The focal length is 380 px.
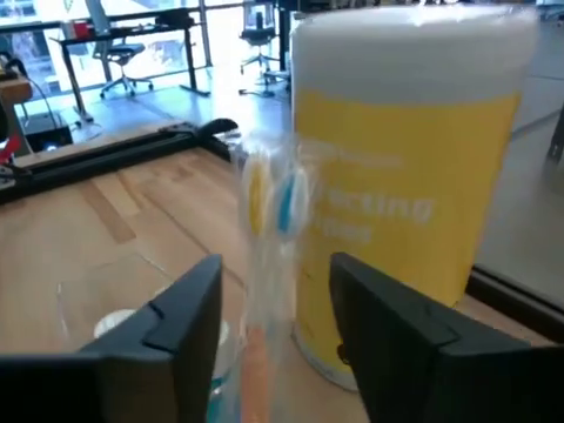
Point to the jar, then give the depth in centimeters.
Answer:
[402,176], 16.6 centimeters

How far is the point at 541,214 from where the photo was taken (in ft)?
7.453

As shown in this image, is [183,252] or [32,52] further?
[32,52]

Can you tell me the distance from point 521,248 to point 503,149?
2143 millimetres

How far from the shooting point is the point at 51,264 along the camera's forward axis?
1.189 ft

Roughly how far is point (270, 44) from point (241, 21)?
0.645m

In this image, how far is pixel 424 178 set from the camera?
16.5cm

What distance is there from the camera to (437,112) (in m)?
0.152

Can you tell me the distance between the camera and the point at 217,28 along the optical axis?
449.8 cm

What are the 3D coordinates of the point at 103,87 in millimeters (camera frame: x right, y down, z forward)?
(-1941, -1353, 3981)

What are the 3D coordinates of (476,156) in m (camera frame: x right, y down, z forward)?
(0.080, -0.023, 0.166)

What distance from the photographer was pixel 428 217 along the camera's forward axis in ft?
0.576

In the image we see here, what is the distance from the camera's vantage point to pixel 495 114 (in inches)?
6.29

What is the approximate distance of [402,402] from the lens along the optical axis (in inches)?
2.83

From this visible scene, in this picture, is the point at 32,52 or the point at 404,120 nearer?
the point at 404,120

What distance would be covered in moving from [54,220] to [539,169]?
10.159ft

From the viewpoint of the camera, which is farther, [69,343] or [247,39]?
[247,39]

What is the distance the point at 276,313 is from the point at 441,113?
0.327ft

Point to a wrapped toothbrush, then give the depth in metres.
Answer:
[272, 236], 0.141 metres
